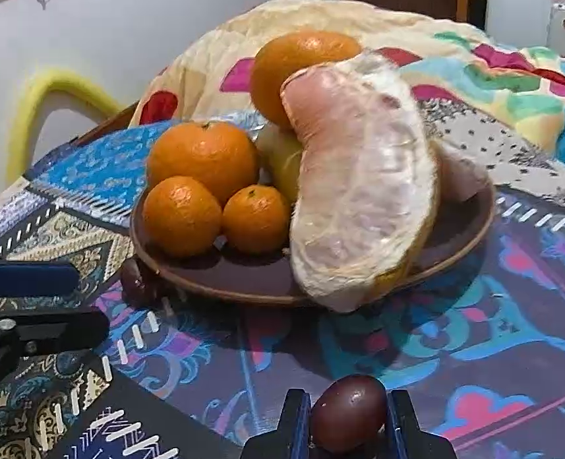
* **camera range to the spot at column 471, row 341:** 14.1 centimetres
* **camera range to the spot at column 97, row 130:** 71.8 centimetres
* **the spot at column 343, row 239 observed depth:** 13.1 centimetres
